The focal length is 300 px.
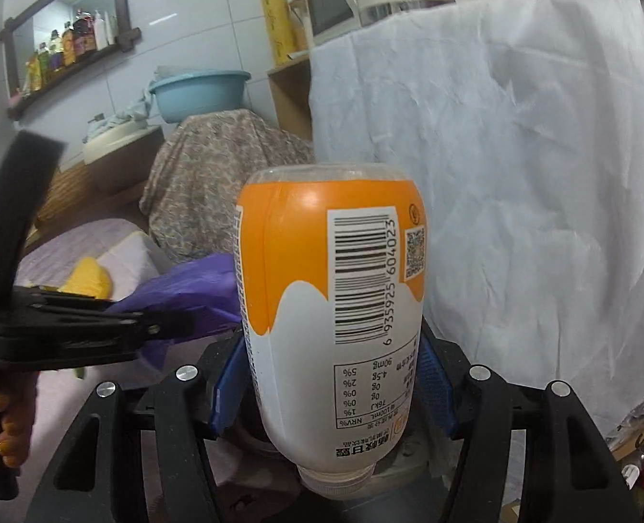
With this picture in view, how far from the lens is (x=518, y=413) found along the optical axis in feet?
0.207

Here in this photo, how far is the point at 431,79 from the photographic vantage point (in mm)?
254

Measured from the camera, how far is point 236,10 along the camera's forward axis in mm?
878

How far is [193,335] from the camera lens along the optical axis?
16.6cm

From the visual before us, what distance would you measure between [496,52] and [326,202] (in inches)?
9.12

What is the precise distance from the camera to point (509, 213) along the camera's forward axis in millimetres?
204

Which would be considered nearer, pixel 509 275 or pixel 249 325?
pixel 249 325

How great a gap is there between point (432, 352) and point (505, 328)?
0.578 feet

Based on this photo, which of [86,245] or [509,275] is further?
[86,245]

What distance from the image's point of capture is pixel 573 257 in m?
0.151

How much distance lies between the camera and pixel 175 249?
0.850m

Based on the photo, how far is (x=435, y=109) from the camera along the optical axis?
25.9cm

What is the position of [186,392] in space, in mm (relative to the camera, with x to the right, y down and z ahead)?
(-38, 37, 71)

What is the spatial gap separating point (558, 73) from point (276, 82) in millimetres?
1230

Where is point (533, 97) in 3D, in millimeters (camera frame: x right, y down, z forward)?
(156, -118, 150)

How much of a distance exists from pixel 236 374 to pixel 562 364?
22.4 centimetres

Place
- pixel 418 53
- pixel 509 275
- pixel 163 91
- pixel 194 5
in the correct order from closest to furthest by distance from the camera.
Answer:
pixel 509 275 → pixel 418 53 → pixel 163 91 → pixel 194 5

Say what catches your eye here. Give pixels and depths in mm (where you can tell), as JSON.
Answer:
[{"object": "microwave", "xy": [327, 2], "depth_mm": 557}, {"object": "light blue basin", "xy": [198, 92], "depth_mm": 721}, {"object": "purple wrapper", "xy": [198, 285]}, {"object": "orange-and-white plastic bottle", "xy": [332, 294], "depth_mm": 74}]
